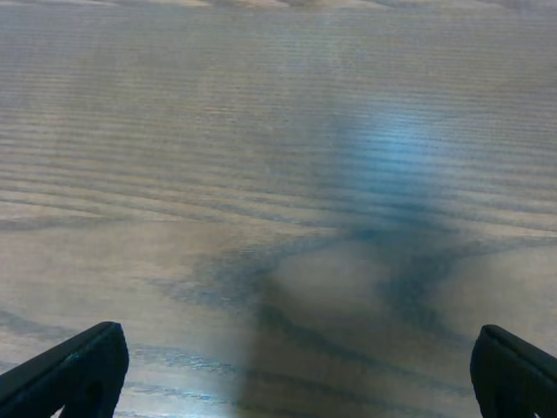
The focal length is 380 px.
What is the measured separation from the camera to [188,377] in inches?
7.27

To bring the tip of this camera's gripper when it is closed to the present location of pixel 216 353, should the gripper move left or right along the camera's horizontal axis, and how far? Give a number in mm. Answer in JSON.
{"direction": "left", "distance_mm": 34}

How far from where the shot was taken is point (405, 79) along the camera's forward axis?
0.247 metres

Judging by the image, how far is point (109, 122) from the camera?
0.253 metres

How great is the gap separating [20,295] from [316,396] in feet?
0.548

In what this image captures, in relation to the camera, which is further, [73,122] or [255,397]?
[73,122]

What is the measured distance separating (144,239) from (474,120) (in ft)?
0.692

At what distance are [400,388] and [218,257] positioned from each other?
11.2 centimetres

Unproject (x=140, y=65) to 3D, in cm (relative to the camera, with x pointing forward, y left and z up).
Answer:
(27.2, 9.8, 10.2)

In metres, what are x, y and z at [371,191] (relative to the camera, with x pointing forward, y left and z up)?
(0.215, -0.054, 0.010)

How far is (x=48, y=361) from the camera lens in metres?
0.072

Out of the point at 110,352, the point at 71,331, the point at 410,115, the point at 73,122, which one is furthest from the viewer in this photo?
the point at 73,122

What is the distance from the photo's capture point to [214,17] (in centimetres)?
28.6

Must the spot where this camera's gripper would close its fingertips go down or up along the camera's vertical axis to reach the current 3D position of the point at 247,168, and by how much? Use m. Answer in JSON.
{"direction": "up", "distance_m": 0.058}

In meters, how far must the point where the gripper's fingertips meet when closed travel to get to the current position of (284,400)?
0.099

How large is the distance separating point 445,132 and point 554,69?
0.094 meters

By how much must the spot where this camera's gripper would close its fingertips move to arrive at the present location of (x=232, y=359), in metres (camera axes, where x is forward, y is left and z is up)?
(0.091, 0.026, -0.040)

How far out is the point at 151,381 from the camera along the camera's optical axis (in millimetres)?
186

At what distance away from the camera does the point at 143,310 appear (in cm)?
20.0

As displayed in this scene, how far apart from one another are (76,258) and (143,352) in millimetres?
68

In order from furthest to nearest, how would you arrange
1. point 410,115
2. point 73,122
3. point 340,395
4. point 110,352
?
point 73,122
point 410,115
point 340,395
point 110,352

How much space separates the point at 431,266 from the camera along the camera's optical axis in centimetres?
19.5

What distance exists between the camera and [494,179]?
21.1cm

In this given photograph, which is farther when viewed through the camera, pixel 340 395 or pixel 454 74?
pixel 454 74

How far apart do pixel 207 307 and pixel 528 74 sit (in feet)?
0.819

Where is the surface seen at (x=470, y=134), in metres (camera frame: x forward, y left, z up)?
(0.225, -0.118, 0.046)

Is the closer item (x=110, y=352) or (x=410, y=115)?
(x=110, y=352)
